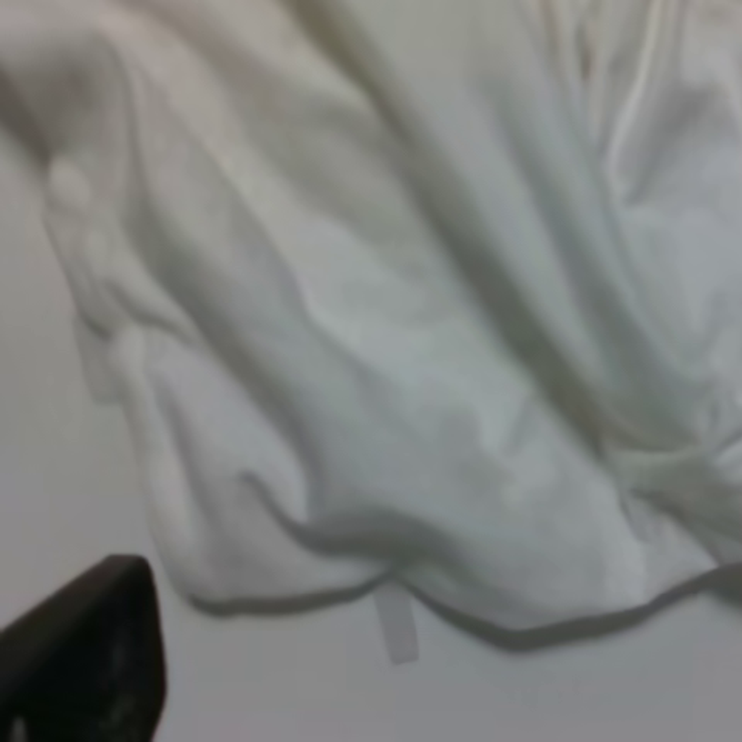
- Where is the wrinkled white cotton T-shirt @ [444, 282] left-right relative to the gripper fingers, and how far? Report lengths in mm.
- It's 14 millimeters to the left.
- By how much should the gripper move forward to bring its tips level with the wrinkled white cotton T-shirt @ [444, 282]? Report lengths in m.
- Around 0.186 meters forward.
